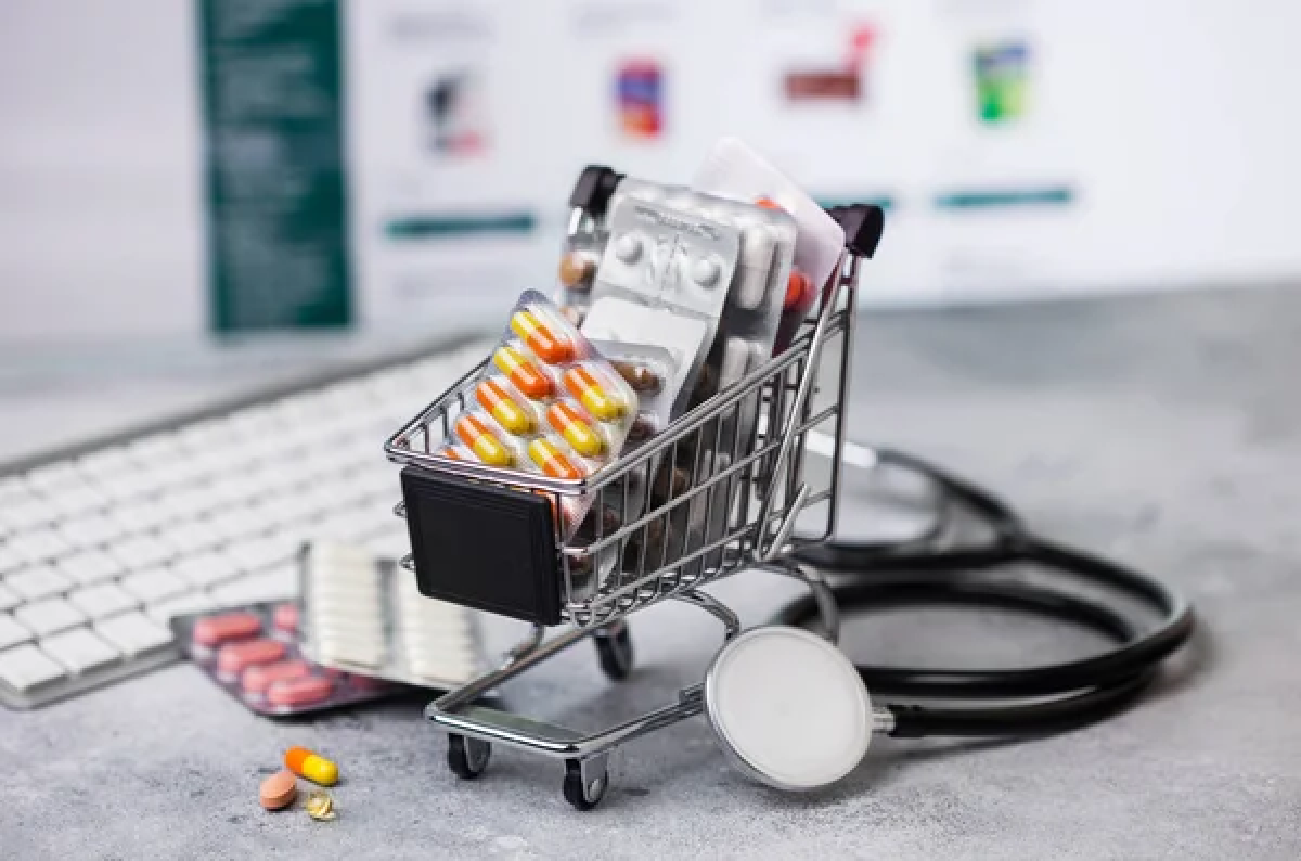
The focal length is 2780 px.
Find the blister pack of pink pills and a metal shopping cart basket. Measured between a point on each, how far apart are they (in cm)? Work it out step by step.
Blister pack of pink pills: at (269, 662), depth ≈ 81.9 cm
Metal shopping cart basket: at (634, 530), depth ≈ 72.2 cm
Gap in the image plane ≈ 11.6 cm
Depth gap = 81.9 - 72.2 = 9.7 cm
Straight-line distance = sqrt(gap in the image plane^2 + depth gap^2) = sqrt(11.6^2 + 9.7^2) = 15.1 cm
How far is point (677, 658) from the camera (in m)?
0.84
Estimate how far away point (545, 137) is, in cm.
113.5
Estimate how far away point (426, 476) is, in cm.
71.5
